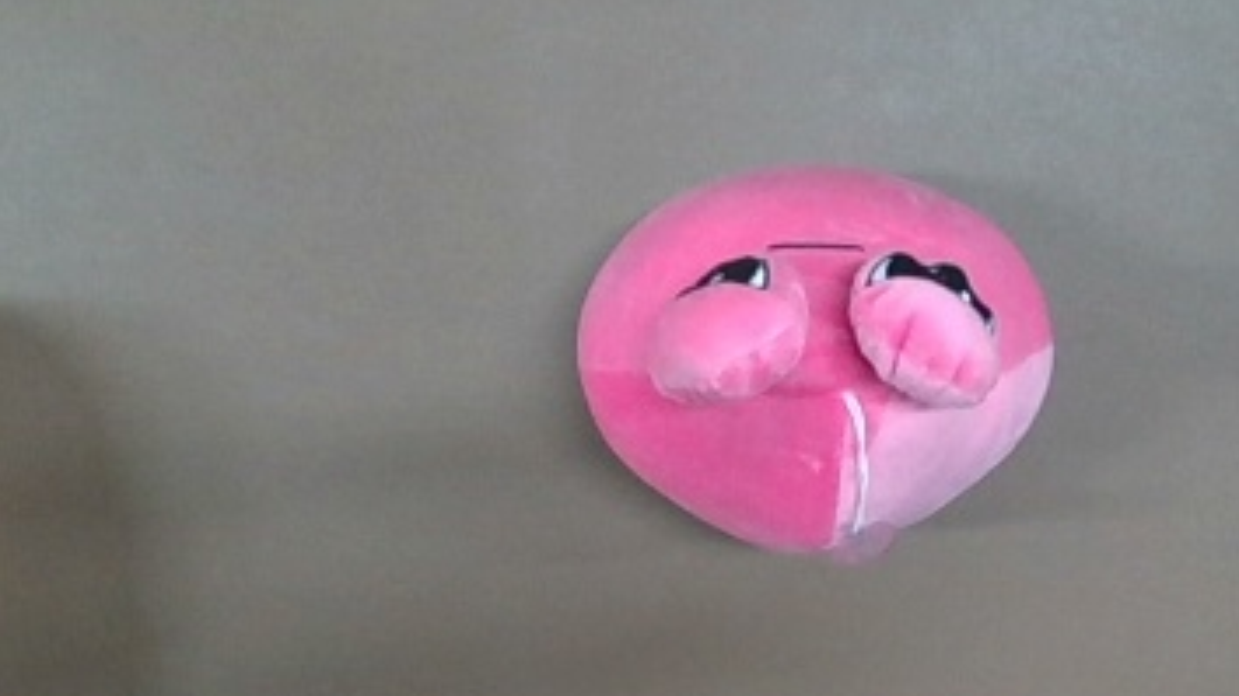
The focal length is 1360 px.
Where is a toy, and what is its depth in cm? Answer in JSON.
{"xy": [813, 348], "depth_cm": 46.2}
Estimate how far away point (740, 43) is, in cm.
58.5
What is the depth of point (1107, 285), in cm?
60.1
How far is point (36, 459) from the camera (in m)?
0.642
